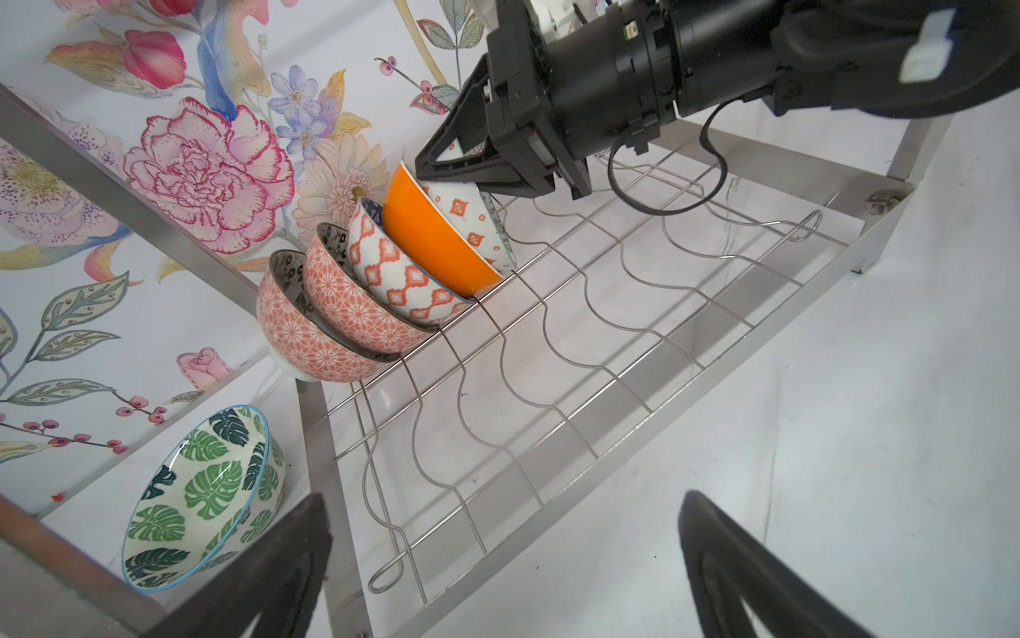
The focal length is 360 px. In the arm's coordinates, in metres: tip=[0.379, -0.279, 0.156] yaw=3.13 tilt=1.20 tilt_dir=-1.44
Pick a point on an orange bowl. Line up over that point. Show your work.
Orange bowl: pixel (416, 224)
Spot straight below the gripper: (592, 578)
Error right in the image ≈ -0.068 m
Error up in the image ≈ 0.169 m
Image right, in the arm's axes = (cos(yaw), sin(yaw)) = (cos(3.13), sin(3.13)) = (-1.000, 0.012)
Image up, in the arm's axes = (-sin(yaw), cos(yaw)) = (-0.012, -1.000)
Move = error right · image right + error up · image up = -0.068 · (-1.000, 0.012) + 0.169 · (-0.012, -1.000) = (0.066, -0.170) m
Target = tip + move = (0.379, -0.279) + (0.066, -0.170) = (0.445, -0.449) m
Length of the move = √(0.066² + (-0.170)²) = 0.182 m
Lined up before the move (within 0.02 m)? 0.182 ≥ 0.02, so no
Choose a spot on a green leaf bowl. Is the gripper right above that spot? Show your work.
Green leaf bowl: pixel (210, 499)
Spot straight below the gripper: (592, 578)
Error right in the image ≈ -0.318 m
Error up in the image ≈ 0.061 m
Image right, in the arm's axes = (cos(yaw), sin(yaw)) = (cos(3.13), sin(3.13)) = (-1.000, 0.012)
Image up, in the arm's axes = (-sin(yaw), cos(yaw)) = (-0.012, -1.000)
Move = error right · image right + error up · image up = -0.318 · (-1.000, 0.012) + 0.061 · (-0.012, -1.000) = (0.317, -0.065) m
Target = tip + move = (0.379, -0.279) + (0.317, -0.065) = (0.696, -0.344) m
Length of the move = √(0.317² + (-0.065)²) = 0.324 m
Lined up (within 0.02 m)? 0.324 ≥ 0.02, so no
